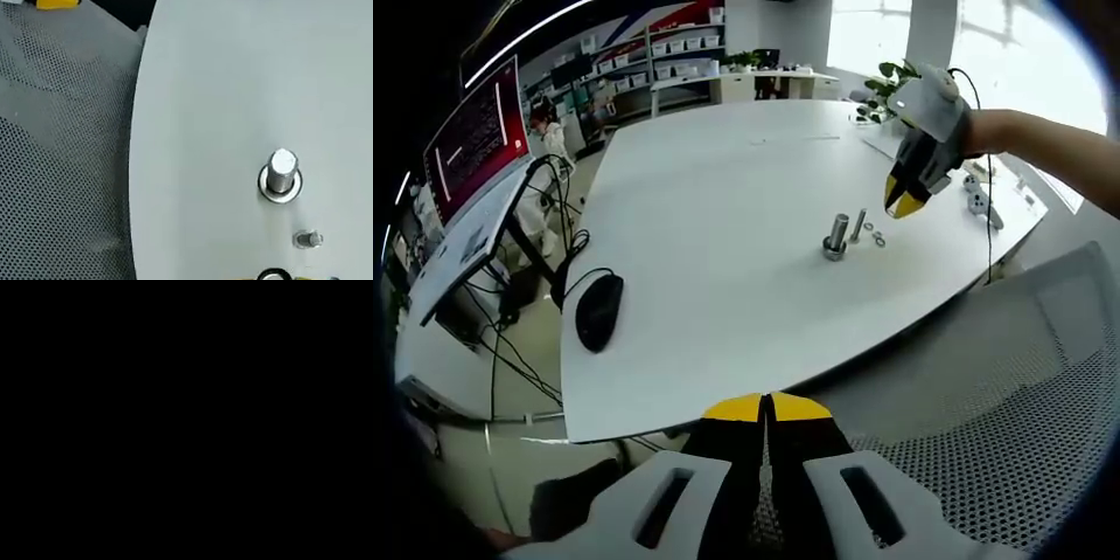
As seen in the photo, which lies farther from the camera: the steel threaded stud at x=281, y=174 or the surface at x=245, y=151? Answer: surface at x=245, y=151
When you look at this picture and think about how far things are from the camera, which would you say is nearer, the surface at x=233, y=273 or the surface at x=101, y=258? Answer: surface at x=233, y=273
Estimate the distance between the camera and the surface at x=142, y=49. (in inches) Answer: 13.3
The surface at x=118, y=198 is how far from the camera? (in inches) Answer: 10.4
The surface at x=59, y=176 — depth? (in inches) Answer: 8.9
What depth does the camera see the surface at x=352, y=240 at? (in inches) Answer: 6.2
